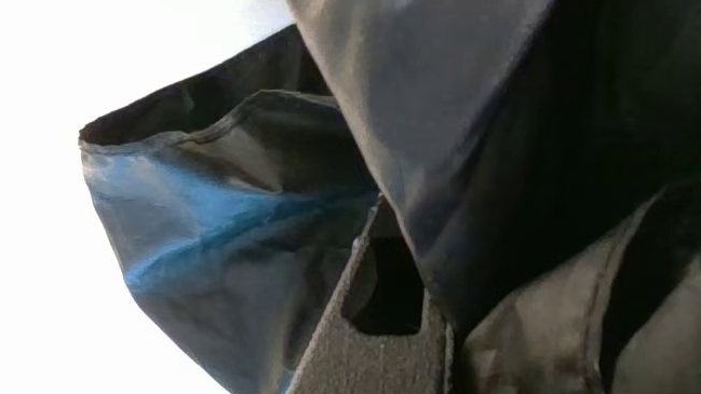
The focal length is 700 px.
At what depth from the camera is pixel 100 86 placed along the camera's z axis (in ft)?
0.952

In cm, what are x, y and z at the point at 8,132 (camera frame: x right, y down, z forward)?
(-12.7, -2.5, 28.7)

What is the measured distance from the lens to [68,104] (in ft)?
0.948

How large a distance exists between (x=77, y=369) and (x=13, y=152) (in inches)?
4.65

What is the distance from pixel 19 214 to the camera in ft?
1.007

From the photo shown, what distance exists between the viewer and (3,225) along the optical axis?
12.06 inches

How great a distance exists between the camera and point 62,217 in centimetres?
31.4

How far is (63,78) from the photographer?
0.928ft

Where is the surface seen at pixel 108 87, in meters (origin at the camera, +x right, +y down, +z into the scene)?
(-0.093, -0.043, 0.292)

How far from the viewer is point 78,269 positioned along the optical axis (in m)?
0.332

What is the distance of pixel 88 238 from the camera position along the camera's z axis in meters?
0.326

